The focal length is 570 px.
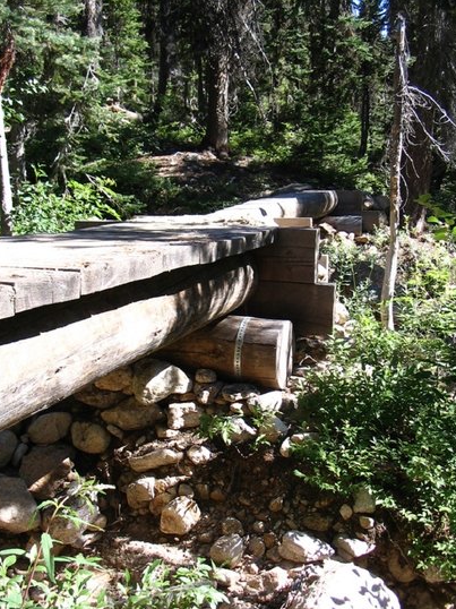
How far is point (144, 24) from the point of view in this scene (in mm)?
24240

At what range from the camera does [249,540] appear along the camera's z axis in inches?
131

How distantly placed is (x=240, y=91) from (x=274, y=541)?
15426 mm

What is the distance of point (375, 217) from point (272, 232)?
13.4 ft

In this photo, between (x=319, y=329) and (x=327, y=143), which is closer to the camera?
(x=319, y=329)

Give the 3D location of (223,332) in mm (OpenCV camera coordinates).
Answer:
(-34, 210, 4274)

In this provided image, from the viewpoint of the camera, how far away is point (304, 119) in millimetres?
15700

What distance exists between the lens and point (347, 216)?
8.13 metres

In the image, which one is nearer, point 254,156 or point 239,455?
point 239,455

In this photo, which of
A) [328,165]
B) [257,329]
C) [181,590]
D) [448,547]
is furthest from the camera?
[328,165]

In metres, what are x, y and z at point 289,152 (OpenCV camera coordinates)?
(1.62, -4.03, 15.08)

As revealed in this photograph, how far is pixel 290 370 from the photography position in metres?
4.40

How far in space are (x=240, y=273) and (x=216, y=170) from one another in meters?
9.65

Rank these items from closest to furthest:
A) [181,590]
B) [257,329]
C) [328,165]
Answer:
[181,590] < [257,329] < [328,165]

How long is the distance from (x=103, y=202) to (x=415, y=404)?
309 inches

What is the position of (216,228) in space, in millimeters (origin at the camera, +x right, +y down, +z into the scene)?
(-97, -654, 4867)

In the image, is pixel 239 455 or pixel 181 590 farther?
pixel 239 455

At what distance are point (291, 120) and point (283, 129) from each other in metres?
0.33

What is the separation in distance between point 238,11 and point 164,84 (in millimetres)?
9204

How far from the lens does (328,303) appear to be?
4.69 m

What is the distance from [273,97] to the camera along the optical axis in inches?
470

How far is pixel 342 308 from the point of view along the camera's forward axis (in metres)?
5.17

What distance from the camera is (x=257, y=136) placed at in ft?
54.3
